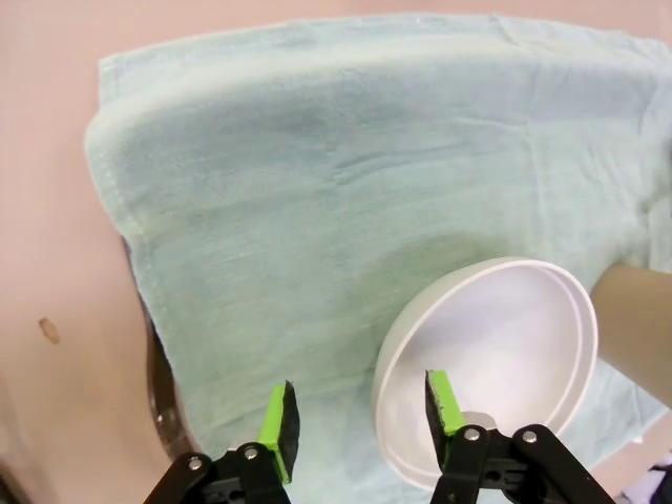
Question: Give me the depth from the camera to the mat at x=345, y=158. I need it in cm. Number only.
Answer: 16.7

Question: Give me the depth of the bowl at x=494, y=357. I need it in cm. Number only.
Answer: 16.9

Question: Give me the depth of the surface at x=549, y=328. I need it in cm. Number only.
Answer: 16.0

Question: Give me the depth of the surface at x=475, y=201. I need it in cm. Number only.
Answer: 19.3

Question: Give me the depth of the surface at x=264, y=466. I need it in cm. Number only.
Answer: 9.1

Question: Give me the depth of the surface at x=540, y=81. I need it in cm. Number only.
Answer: 18.1

